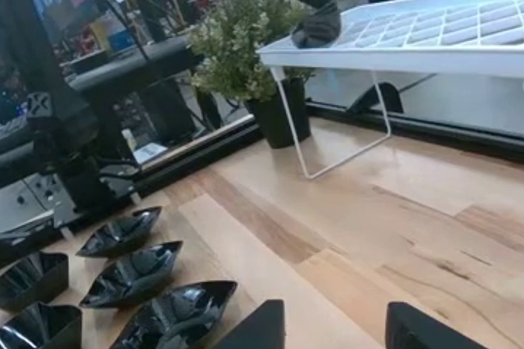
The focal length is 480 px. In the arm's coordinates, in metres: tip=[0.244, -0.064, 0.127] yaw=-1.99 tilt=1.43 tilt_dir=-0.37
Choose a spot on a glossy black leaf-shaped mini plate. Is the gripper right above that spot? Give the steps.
Glossy black leaf-shaped mini plate: at (175, 321)
Where the gripper would land: below the image
Error right in the image: about -0.146 m
Error up in the image: about 0.199 m
Image right, in the arm's axes = (cos(yaw), sin(yaw)) = (cos(-1.99), sin(-1.99)) = (-0.407, -0.913)
Image up, in the arm's axes = (-sin(yaw), cos(yaw)) = (0.913, -0.407)
Move = error right * image right + error up * image up = -0.146 * (-0.407, -0.913) + 0.199 * (0.913, -0.407) = (0.241, 0.052) m
Goal = tip + move = (0.244, -0.064) + (0.241, 0.052) = (0.485, -0.012) m
Distance to move = sqrt(0.241^2 + 0.052^2) = 0.247 m
Lined up (within 0.02 m)? 0.247 >= 0.02, so no
